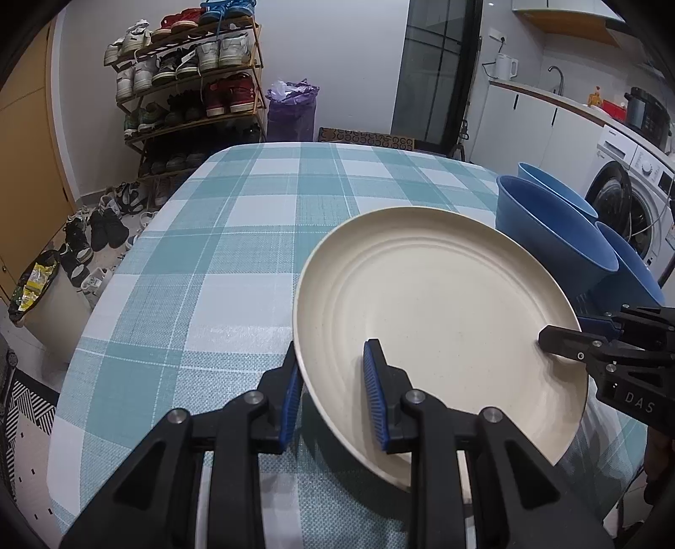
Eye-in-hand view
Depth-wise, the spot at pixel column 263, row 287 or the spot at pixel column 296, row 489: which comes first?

the spot at pixel column 296, row 489

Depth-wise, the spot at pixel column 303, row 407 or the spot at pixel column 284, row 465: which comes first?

the spot at pixel column 284, row 465

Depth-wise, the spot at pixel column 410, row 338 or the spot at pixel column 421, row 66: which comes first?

the spot at pixel column 410, row 338

